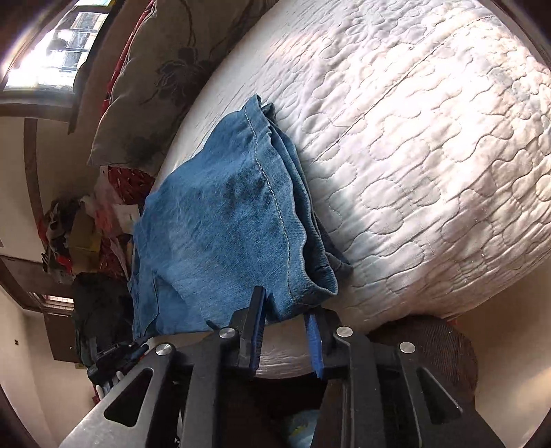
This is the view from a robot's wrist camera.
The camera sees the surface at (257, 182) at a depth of 13.9 centimeters.
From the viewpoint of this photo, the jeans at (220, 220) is 17.2 centimeters away.
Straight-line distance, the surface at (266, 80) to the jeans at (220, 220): 17.0 centimeters.
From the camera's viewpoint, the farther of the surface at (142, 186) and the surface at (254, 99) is the surface at (142, 186).
